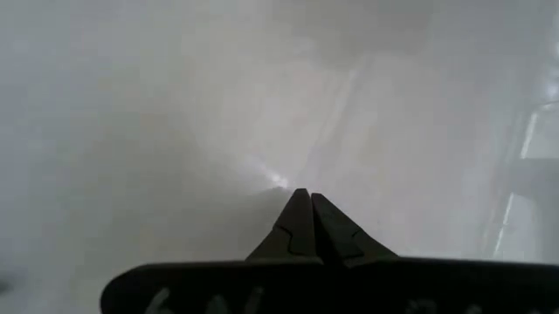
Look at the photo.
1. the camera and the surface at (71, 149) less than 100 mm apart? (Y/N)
N.
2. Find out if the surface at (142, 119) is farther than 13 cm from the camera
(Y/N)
Y.
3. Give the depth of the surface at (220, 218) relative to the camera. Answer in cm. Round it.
That's 18 cm.
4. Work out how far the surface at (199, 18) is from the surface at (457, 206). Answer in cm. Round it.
Somewhere around 25 cm.
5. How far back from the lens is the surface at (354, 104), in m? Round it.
It's 0.22 m away.
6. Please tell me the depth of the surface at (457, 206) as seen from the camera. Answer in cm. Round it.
Looks like 24 cm.
